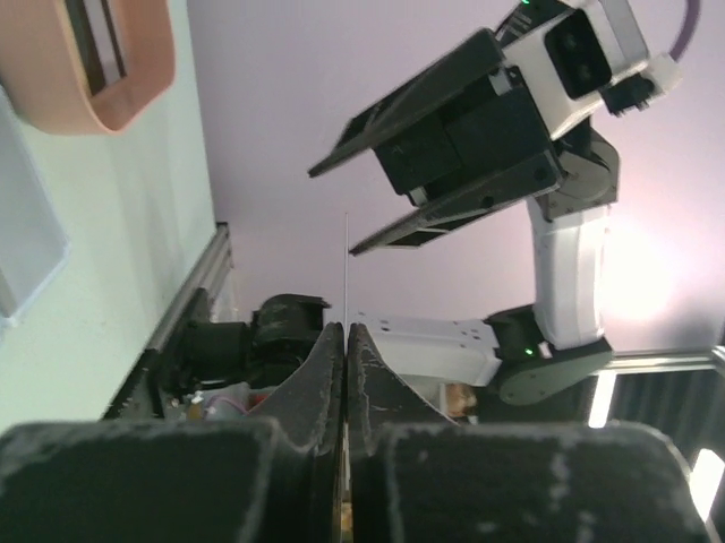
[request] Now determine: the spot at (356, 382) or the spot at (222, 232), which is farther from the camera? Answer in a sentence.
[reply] Comparing the spot at (356, 382) with the spot at (222, 232), the object at greater depth is the spot at (222, 232).
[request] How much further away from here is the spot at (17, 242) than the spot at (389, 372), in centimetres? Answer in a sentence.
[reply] Measured from the camera, the spot at (17, 242) sits behind the spot at (389, 372) by 12.5 cm.
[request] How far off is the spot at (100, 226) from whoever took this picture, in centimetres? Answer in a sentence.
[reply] Seen from the camera, the spot at (100, 226) lies at a depth of 34.1 cm.
